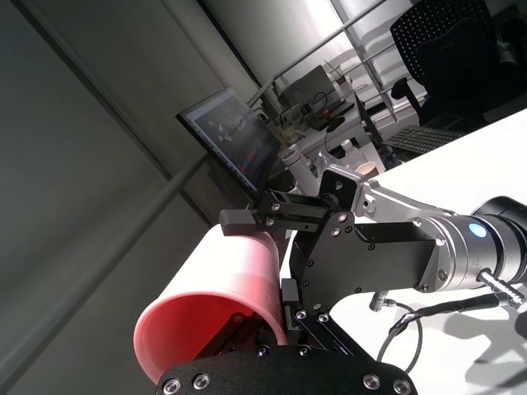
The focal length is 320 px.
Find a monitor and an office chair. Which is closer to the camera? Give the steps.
Monitor: at (235, 144), depth ≈ 118.9 cm
Office chair: at (461, 49), depth ≈ 162.4 cm
Depths: 118.9 < 162.4
Answer: monitor
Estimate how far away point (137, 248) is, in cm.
109.4
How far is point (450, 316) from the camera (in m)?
0.371
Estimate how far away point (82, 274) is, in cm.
66.6
